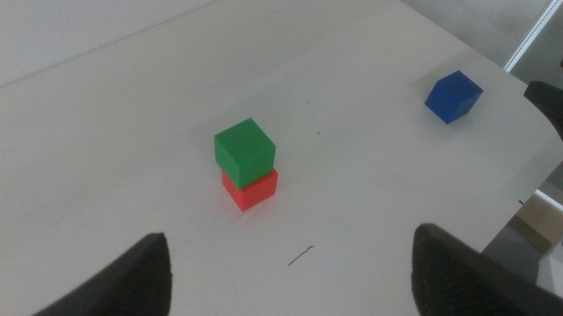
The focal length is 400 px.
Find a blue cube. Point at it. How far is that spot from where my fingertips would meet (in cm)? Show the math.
Where the fingertips would meet: pixel (294, 261), depth ≈ 11.9 cm
Blue cube: pixel (453, 95), depth ≈ 59.7 cm
Forward = object depth - fingertip depth = 59.7 - 11.9 = 47.8 cm
Right of the fingertips ≈ 25.3 cm
Down from the fingertips ≈ -12.5 cm
Straight-line distance = √(forward² + right² + down²) = √(47.8² + 25.3² + (-12.5)²) = 55.5 cm
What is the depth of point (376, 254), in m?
0.491
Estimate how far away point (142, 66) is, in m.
0.667
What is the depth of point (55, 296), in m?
0.431
